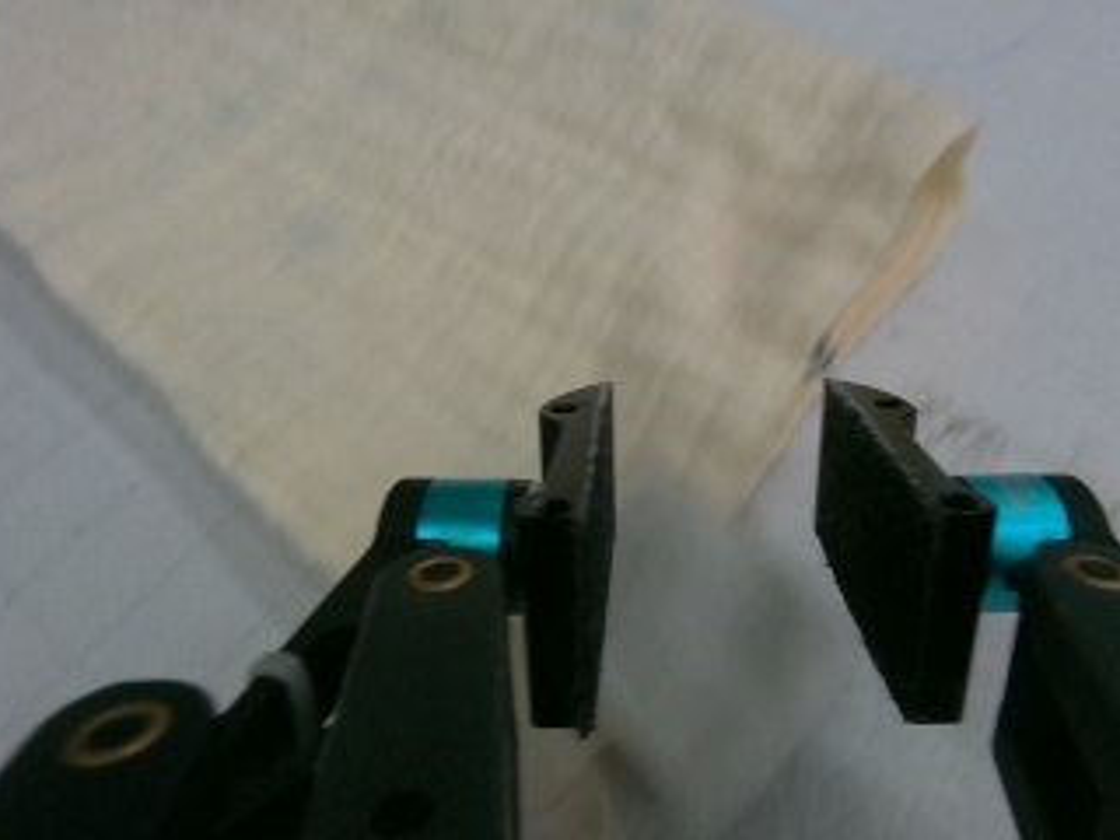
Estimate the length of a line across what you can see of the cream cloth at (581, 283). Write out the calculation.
True size ≈ 18.1 cm
Endpoints: (50, 283), (908, 283)
Apparent size = 908 − 50 = 858 px
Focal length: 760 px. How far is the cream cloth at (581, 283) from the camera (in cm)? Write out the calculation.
Depth = focal length × true size ÷ apparent size = 760 × 18.1 ÷ 858 = 16.0 cm
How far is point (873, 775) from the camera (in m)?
0.106
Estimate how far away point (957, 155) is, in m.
0.169
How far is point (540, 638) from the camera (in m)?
0.073
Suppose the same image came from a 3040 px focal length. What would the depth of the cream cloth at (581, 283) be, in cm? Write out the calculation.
Depth = focal length × true size ÷ apparent size = 3040 × 18.1 ÷ 858 = 64.1 cm
